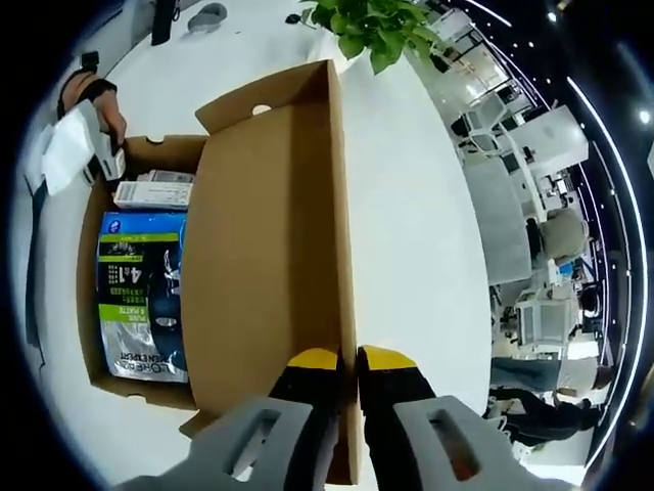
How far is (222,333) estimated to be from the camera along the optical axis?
13.9 cm

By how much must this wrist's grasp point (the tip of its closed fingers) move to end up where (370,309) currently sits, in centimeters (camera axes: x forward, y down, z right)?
(21.5, 4.4, 3.9)

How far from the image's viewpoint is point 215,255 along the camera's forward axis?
15.4 cm

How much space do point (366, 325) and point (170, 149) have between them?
383 mm

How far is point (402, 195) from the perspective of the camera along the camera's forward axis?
44.2cm

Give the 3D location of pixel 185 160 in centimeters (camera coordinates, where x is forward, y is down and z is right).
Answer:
(20.7, -11.4, -19.9)

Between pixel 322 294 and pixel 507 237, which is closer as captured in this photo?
pixel 322 294

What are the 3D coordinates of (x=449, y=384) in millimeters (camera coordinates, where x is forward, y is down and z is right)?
(401, 330, 266)

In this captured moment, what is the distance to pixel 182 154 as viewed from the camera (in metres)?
0.198

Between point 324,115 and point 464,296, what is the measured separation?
522 mm

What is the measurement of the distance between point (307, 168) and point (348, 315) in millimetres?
113

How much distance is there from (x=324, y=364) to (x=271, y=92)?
0.752 feet

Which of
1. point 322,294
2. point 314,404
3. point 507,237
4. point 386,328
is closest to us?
point 314,404

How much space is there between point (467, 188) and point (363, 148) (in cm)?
45.1

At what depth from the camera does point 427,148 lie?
55.9 cm

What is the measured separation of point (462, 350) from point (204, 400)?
552 mm

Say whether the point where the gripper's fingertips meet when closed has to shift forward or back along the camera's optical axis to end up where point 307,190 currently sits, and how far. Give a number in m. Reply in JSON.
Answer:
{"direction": "forward", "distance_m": 0.023}

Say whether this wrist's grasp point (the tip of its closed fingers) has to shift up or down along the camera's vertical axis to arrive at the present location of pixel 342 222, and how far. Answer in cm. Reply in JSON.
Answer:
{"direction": "up", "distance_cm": 6.9}

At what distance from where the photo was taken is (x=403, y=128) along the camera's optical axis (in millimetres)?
524

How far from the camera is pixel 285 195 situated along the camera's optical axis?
0.502 ft

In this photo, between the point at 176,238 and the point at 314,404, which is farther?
the point at 176,238

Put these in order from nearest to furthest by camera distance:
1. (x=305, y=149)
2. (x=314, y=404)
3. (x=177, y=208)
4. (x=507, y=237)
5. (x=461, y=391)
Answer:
(x=314, y=404) → (x=305, y=149) → (x=177, y=208) → (x=461, y=391) → (x=507, y=237)

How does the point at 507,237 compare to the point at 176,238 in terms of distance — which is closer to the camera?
the point at 176,238

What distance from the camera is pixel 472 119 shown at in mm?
1670

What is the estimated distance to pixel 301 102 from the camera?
17.6 cm

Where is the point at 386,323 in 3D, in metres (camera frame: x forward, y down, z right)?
(0.352, 0.129, 0.081)

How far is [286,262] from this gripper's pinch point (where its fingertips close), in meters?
0.068
